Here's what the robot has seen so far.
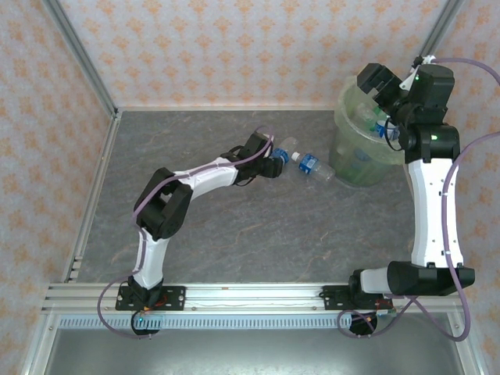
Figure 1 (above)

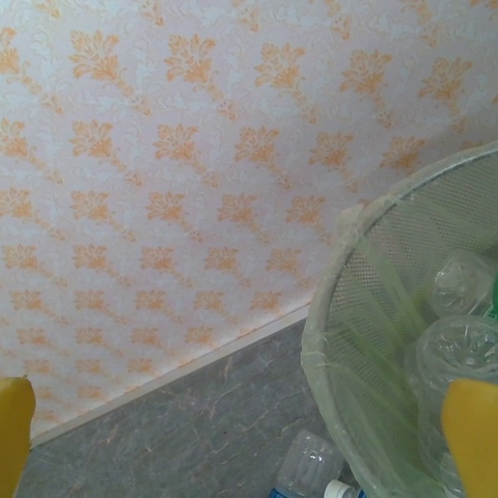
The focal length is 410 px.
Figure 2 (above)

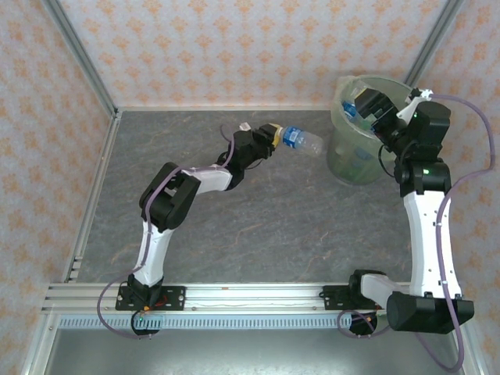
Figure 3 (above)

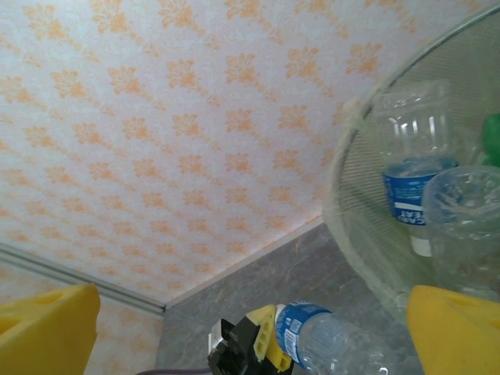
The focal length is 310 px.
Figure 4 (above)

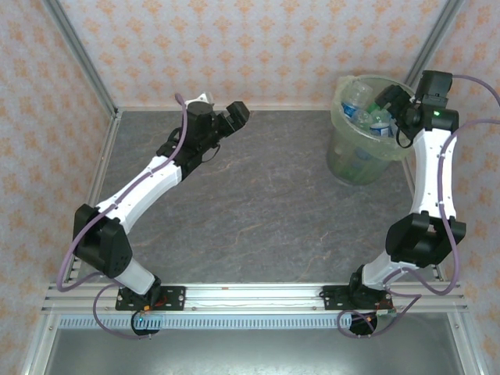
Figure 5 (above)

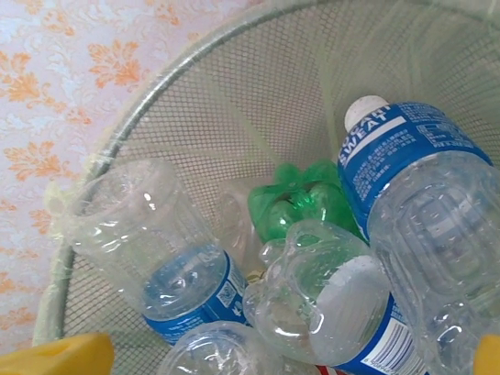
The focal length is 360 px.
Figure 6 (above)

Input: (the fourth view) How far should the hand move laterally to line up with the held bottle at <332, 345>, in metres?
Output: right by 0.074 meters
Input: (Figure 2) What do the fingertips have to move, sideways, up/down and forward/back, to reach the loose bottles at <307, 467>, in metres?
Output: right by 0.078 meters / down by 0.355 meters / forward by 0.233 meters
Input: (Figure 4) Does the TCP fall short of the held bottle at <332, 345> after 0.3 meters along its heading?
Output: no
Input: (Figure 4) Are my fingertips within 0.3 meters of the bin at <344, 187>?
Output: yes
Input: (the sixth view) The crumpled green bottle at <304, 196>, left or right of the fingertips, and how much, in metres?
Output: right by 0.005 meters
